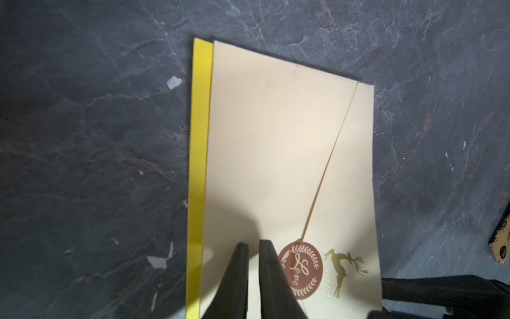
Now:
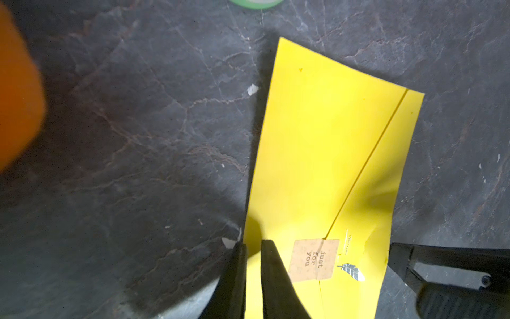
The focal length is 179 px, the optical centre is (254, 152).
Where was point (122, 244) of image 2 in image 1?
out of view
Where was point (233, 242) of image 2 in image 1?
[164, 259]
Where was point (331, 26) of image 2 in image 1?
[268, 11]
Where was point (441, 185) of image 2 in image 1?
[407, 176]
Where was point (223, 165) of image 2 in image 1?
[141, 172]
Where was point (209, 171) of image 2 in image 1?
[122, 180]
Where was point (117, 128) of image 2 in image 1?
out of view
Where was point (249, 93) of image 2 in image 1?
[170, 87]
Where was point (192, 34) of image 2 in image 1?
[84, 18]
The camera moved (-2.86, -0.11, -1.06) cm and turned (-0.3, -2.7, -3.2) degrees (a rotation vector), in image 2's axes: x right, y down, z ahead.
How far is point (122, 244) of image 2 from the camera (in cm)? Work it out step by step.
Same point in image 1: out of view, so can't triangulate
Estimated depth ≈ 7.4 cm
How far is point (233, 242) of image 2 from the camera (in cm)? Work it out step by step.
Same point in image 1: (164, 259)
Lens distortion: small, but non-square pixels can throw off triangulation
Estimated depth ≈ 9.3 cm
